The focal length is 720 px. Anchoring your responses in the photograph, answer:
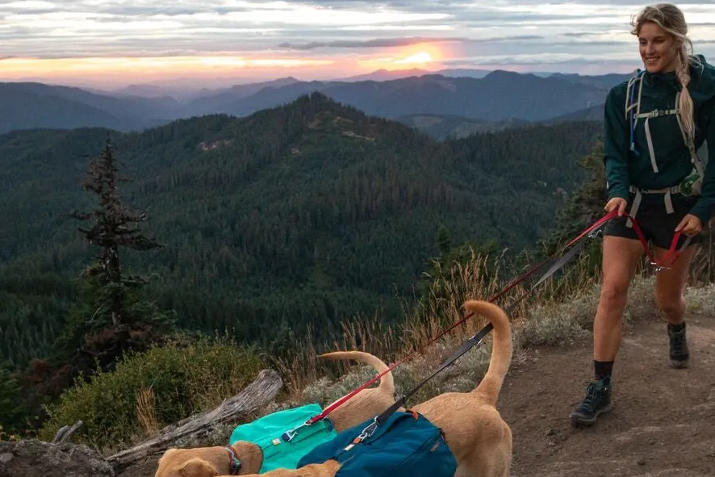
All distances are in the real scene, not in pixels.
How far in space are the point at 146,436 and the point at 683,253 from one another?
17.7 feet

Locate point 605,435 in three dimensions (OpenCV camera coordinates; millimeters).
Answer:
(1689, 1361, 4910)

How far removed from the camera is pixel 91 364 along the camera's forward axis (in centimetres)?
2061

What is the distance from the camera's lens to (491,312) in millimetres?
3834

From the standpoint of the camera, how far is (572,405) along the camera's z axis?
5.57 metres

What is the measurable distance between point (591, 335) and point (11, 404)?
1667 centimetres

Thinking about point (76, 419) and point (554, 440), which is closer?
point (554, 440)

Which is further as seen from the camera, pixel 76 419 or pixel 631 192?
pixel 76 419

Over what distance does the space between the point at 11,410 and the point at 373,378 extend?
16.2m

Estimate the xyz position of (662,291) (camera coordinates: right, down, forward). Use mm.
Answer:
(2144, 397, 5190)

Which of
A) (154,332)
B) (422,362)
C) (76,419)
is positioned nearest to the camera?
(422,362)

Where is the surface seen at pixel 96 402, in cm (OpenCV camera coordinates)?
(-370, 233, 979)

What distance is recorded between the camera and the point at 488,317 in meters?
3.86

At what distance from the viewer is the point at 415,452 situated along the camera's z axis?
2.98 metres

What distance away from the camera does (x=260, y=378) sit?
7.40 m

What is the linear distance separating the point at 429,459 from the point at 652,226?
2510mm

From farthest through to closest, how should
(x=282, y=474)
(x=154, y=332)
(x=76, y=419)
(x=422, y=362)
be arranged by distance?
(x=154, y=332)
(x=76, y=419)
(x=422, y=362)
(x=282, y=474)

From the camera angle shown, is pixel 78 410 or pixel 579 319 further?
pixel 78 410

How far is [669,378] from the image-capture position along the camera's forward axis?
18.4 feet

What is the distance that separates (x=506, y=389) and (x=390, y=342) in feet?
7.46

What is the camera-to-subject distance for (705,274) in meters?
10.2

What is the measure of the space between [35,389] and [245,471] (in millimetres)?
22412

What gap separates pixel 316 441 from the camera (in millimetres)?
3999
